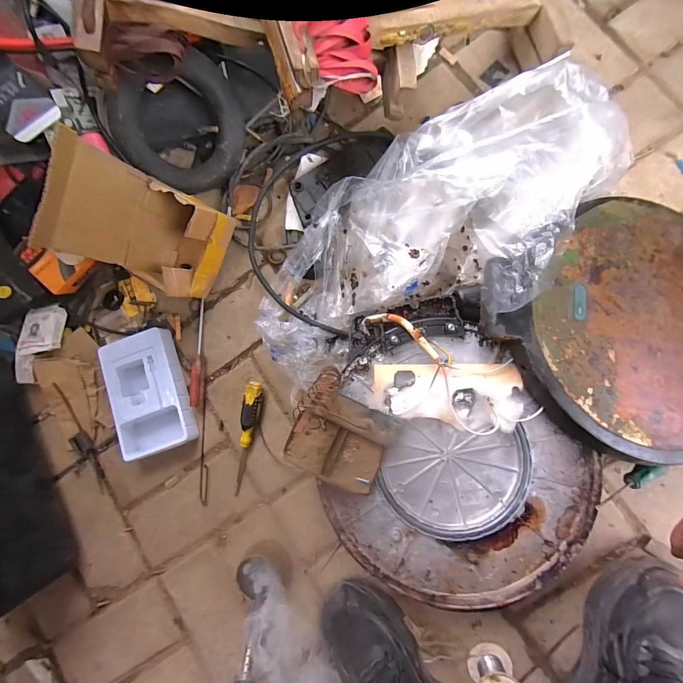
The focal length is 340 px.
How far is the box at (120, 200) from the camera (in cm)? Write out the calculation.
Edge pixels: (45, 183), (227, 250)
Actual size parallel to the image plane ≈ 25.6 cm
Size in the image = √((227 − 45)² + (250 − 183)²) = 194 px
Depth = focal length × actual size ÷ size in the image = 340 × 25.6 ÷ 194 = 44.9 cm
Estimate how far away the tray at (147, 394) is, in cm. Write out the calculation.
Edge pixels: (129, 335), (162, 452)
Actual size parallel to the image plane ≈ 18.4 cm
Size in the image = √((162 − 129)² + (452 − 335)²) = 122 px
Depth = focal length × actual size ÷ size in the image = 340 × 18.4 ÷ 122 = 51.3 cm
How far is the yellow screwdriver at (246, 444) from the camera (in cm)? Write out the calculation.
Edge pixels: (254, 380), (238, 494)
Actual size parallel to the image plane ≈ 16.7 cm
Size in the image = √((254 − 238)² + (494 − 380)²) = 115 px
Depth = focal length × actual size ÷ size in the image = 340 × 16.7 ÷ 115 = 49.4 cm
